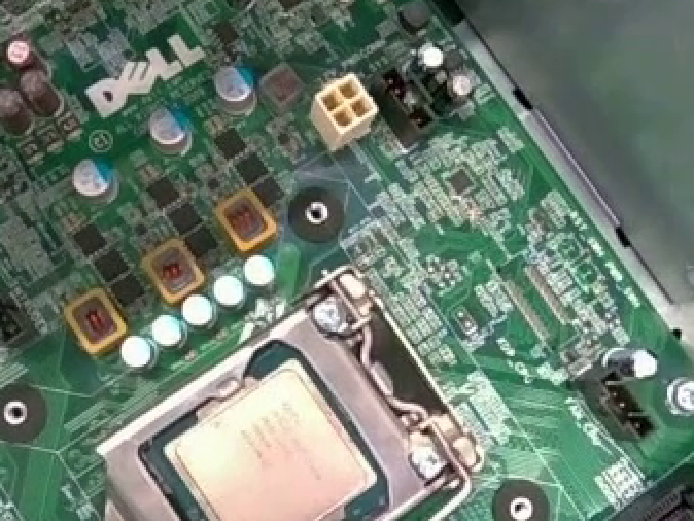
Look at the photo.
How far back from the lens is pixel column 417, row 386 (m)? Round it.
0.17
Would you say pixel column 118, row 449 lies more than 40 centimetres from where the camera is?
no
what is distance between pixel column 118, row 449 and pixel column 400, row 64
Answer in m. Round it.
0.10
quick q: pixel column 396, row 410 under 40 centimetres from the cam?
yes
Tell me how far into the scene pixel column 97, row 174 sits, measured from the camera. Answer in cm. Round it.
17
